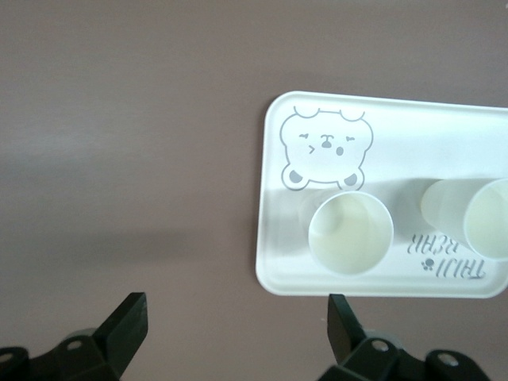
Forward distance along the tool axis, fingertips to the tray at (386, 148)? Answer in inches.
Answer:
7.3 in
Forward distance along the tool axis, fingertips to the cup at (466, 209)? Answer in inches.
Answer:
4.4 in
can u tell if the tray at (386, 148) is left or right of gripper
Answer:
Right
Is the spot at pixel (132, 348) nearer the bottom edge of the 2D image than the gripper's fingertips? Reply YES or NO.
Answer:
YES
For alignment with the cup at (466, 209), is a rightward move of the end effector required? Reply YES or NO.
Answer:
YES
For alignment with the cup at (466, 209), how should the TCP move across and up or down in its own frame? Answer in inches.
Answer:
7.8 in right; 1.5 in up
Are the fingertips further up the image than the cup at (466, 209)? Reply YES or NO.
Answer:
NO
